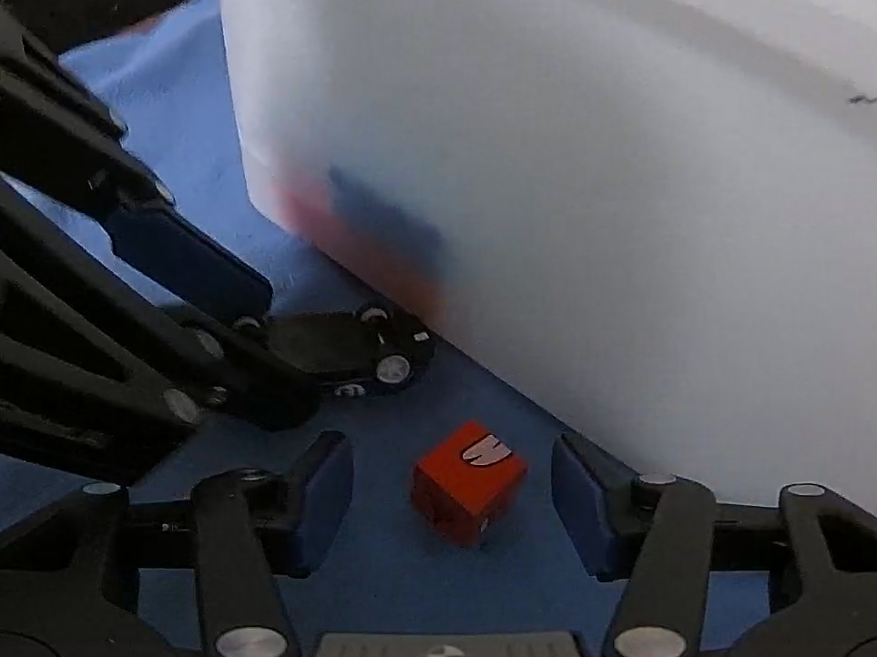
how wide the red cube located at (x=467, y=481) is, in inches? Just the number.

0.9

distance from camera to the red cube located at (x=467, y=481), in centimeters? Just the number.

15.1

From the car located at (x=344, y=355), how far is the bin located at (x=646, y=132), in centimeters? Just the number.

10.4

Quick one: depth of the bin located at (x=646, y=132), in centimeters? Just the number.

11.0

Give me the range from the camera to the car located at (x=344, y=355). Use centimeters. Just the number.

18.0

